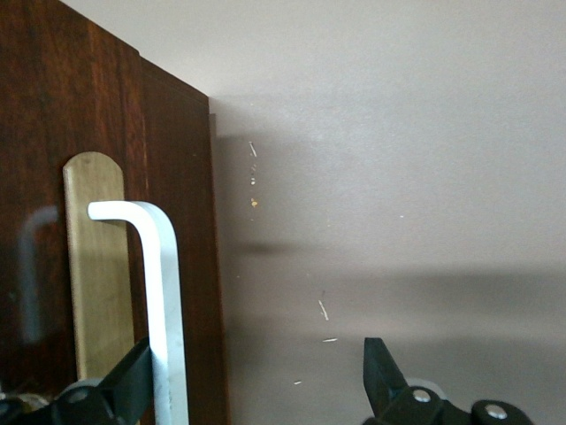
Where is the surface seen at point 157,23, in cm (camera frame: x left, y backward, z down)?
(11.3, -30.2, -17.1)

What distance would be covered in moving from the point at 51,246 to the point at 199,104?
0.569 feet

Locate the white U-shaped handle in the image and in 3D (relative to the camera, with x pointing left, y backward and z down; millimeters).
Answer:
(164,293), at (48, -134, 30)

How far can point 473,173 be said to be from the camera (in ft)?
0.781

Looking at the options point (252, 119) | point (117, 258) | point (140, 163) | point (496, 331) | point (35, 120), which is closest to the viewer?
point (35, 120)

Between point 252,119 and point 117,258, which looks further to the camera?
point 252,119

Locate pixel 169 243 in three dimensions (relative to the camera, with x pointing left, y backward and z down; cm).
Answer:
(4.7, -13.8, 1.1)

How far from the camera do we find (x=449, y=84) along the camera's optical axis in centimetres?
24.0

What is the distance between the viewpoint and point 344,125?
0.856ft

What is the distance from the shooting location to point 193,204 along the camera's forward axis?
0.837 ft

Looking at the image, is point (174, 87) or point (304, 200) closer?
point (174, 87)

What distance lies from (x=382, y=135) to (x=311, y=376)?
199 mm

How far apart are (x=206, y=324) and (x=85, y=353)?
128 millimetres

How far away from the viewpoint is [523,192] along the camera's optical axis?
230 millimetres

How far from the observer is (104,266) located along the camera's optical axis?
0.496ft

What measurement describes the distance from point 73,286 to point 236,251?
15.7 centimetres

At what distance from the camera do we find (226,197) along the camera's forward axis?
290mm

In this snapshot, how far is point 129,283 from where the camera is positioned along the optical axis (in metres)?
0.165
